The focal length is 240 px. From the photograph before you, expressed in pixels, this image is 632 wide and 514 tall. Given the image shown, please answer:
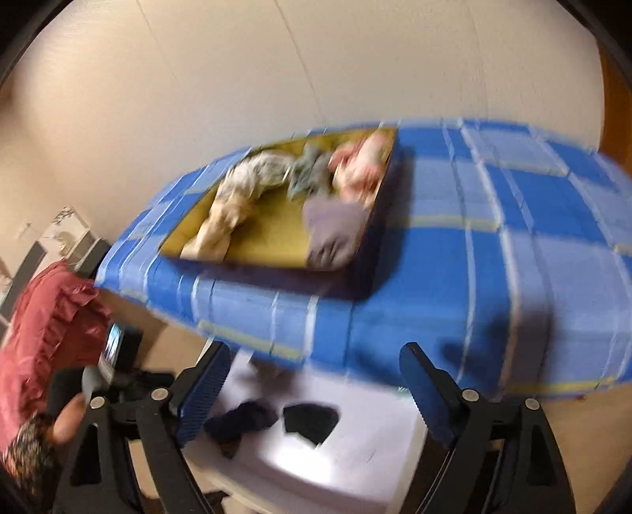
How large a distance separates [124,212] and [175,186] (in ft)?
2.934

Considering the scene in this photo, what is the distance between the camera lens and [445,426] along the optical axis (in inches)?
2.44

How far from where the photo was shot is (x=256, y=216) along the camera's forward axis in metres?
0.361

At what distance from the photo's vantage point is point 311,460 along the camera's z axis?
33.8cm

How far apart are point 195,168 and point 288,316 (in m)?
0.807

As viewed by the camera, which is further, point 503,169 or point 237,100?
point 237,100

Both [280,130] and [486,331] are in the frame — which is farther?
[280,130]

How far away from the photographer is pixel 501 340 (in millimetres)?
144

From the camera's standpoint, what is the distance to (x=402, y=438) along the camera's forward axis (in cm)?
31.8

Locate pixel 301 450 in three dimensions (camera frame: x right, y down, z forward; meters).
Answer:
(-0.024, 0.316, 0.355)

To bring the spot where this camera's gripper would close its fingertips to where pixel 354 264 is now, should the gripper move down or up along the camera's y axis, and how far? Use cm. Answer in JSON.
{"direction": "up", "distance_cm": 4.4}

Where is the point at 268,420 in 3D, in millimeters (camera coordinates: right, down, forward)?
(-90, 283, 409)

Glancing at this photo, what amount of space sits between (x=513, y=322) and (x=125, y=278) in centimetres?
67.2

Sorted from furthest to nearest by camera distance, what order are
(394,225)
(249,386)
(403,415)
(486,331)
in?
(249,386)
(403,415)
(394,225)
(486,331)

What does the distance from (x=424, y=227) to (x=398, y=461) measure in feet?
1.177

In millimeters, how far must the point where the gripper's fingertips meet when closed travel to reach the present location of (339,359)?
79

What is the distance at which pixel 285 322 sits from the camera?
0.228 metres

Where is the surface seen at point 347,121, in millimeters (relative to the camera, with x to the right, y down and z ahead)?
(81, -374, 505)

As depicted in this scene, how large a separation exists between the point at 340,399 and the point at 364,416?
0.056 meters

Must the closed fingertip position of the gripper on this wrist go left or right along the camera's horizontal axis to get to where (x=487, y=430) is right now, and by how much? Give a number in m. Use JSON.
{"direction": "right", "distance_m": 0.052}

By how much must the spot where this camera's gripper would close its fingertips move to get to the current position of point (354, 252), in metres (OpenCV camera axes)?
(0.029, -0.053, 0.050)

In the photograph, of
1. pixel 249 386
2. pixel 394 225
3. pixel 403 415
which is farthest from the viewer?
pixel 249 386

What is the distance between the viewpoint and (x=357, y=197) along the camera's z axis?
0.255 meters

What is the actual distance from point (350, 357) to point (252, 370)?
37.0 cm

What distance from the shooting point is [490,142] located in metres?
0.309

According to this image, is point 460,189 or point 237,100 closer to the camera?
point 460,189

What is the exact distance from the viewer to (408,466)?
0.281 meters
